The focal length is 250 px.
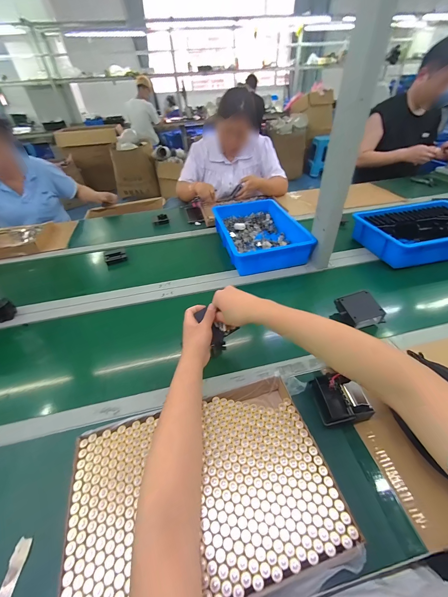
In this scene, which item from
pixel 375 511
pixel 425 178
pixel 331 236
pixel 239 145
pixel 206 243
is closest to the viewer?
pixel 375 511

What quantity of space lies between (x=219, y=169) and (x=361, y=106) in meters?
0.92

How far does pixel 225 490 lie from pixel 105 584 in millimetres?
173

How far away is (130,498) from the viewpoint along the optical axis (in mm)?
368

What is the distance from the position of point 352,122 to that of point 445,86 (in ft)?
4.87

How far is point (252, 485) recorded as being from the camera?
372 millimetres

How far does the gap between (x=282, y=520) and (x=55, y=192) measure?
1690 millimetres

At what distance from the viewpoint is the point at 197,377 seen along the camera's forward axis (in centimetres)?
46.4

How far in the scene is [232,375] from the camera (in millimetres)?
578

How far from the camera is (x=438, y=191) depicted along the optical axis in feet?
4.87

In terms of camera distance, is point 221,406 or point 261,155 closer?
point 221,406

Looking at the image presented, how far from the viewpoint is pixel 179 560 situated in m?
0.27

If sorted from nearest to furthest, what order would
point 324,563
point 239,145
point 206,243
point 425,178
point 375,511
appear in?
point 324,563 → point 375,511 → point 206,243 → point 239,145 → point 425,178

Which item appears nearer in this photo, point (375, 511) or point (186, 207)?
point (375, 511)

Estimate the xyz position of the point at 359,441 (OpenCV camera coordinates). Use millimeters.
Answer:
(247, 260, 456)

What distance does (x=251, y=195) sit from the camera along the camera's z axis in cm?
138.0

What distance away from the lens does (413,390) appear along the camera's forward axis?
1.037ft

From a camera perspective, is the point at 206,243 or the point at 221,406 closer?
the point at 221,406

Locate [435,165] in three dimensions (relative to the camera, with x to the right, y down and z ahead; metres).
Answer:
(1.260, -0.792, 1.497)

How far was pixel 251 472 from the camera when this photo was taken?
0.39 metres

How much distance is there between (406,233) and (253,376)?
2.724ft

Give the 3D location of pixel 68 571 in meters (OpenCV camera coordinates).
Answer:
(-0.195, 0.343, 0.315)

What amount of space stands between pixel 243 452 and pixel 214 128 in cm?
145.2
